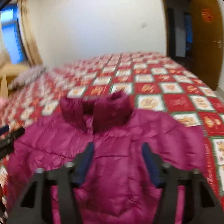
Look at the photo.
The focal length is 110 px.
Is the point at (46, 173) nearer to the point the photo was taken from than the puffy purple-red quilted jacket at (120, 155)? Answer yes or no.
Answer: Yes
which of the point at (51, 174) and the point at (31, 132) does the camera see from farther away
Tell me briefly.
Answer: Farther: the point at (31, 132)
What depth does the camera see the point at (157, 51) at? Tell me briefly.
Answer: Roughly 157 cm.
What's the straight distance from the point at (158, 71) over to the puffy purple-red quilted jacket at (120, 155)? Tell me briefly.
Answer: Somewhere around 48 cm.
